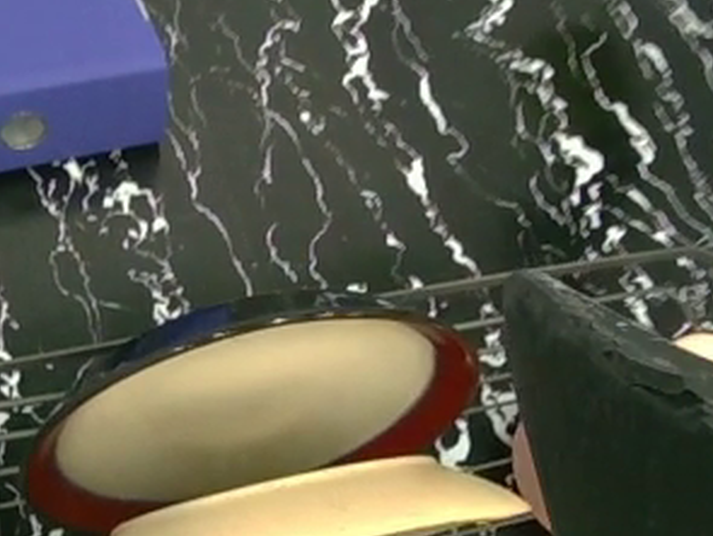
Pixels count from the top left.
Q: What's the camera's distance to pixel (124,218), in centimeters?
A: 55.8
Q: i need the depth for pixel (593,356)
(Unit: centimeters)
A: 12.0
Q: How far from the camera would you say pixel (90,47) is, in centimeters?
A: 52.2
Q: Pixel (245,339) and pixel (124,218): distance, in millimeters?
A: 234
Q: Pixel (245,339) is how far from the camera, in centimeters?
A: 35.3
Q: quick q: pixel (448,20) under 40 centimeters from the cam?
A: No
